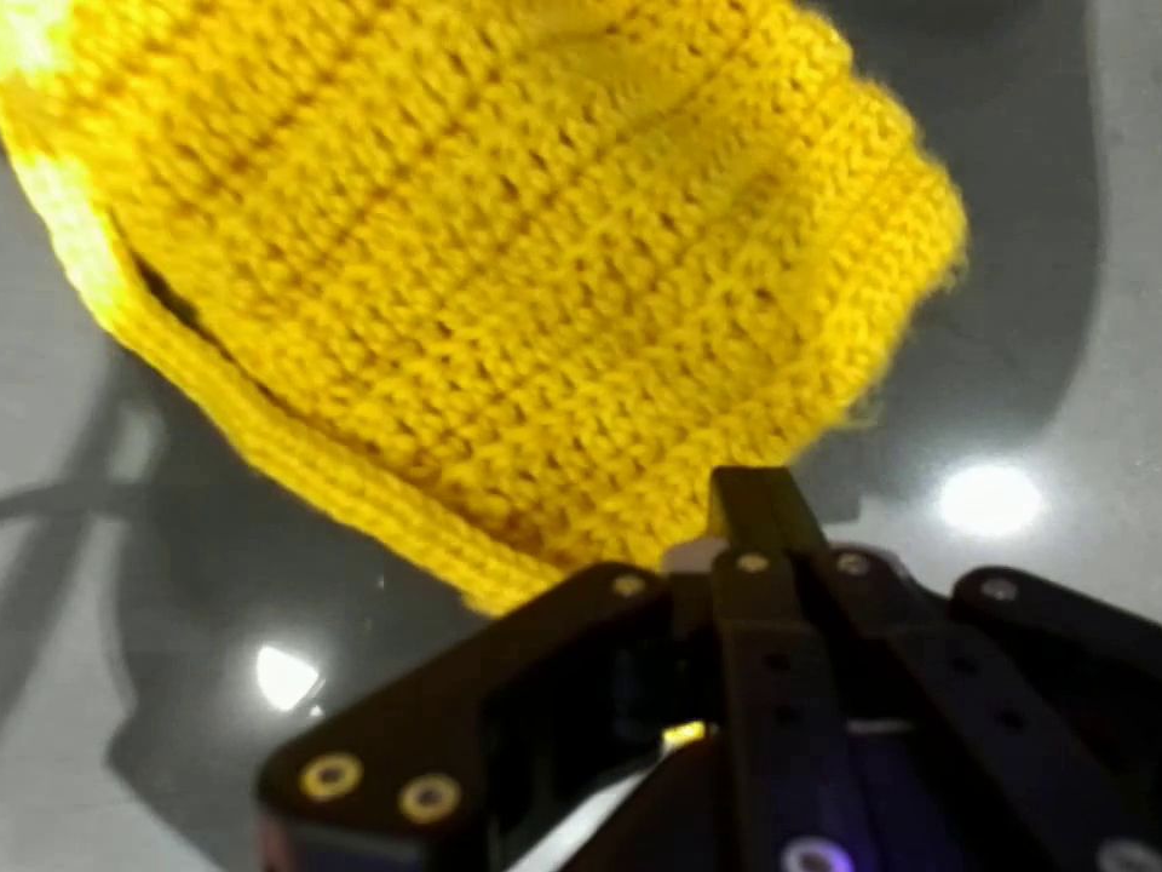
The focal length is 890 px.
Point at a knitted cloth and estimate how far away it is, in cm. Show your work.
Position in the image: (545, 234)
Endpoints: (87, 306), (913, 306)
Apparent span = 913 - 87 = 826 px
True span ~ 17.8 cm
Distance = focal length * true span / apparent span = 890 * 17.8 / 826 = 19.2 cm
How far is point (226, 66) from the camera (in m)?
0.178
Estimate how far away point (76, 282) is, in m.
0.187
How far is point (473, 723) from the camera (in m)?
0.093
